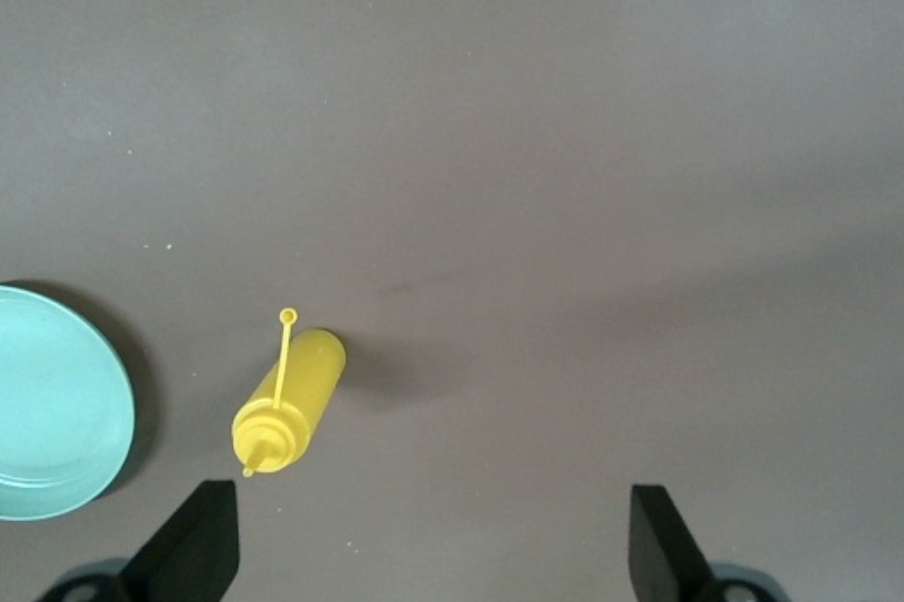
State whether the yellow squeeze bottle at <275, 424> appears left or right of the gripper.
left
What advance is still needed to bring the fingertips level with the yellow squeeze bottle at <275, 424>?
roughly 8.8 in
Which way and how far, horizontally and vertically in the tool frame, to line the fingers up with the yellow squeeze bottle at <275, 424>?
left by 4.3 in, down by 2.6 in
